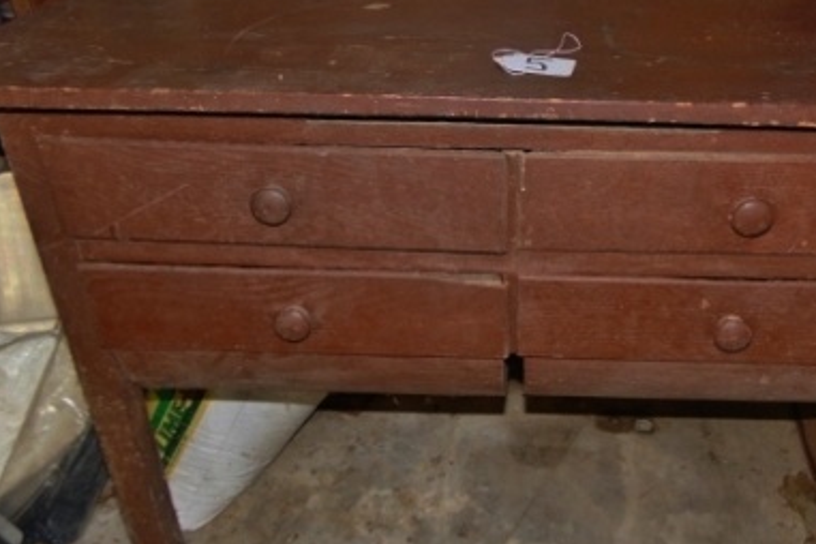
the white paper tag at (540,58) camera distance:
971mm
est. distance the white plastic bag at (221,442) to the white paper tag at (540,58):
753mm
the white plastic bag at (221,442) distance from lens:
1432mm
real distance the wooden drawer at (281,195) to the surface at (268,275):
95mm
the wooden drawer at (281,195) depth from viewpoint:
974mm
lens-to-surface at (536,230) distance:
989mm
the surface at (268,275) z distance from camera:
1030mm
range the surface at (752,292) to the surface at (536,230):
214mm
